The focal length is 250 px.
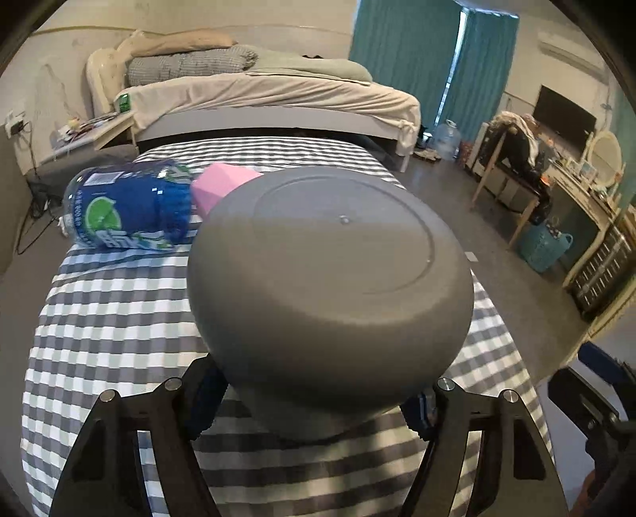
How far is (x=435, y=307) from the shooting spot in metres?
0.04

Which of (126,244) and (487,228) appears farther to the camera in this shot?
(487,228)

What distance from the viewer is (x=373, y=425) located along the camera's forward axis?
0.11 metres

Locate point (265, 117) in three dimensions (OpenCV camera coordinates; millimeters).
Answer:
(-256, -888, 1193)

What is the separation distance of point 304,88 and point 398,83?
7.199ft

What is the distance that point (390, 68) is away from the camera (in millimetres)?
2168

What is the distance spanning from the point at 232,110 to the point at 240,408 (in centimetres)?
145.5

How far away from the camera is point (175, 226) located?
6.24 inches

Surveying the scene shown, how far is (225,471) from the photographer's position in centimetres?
8.2

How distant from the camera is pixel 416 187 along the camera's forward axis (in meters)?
1.52

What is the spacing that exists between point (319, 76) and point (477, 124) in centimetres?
240.7

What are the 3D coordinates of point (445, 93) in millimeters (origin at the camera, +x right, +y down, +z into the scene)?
(1962, -2588, 2430)

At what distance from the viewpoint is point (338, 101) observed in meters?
1.19

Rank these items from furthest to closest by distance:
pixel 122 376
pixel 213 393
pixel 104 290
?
pixel 104 290 > pixel 122 376 > pixel 213 393

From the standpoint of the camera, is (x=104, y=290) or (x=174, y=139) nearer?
(x=104, y=290)

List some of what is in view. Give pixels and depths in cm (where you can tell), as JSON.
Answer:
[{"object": "grey cup", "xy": [330, 286]}, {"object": "checked tablecloth", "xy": [111, 318], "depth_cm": 12.2}, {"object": "blue bottle", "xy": [127, 211], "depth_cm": 12.8}]

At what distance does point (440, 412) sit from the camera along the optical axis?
63 millimetres

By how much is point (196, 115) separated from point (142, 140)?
38.5 centimetres
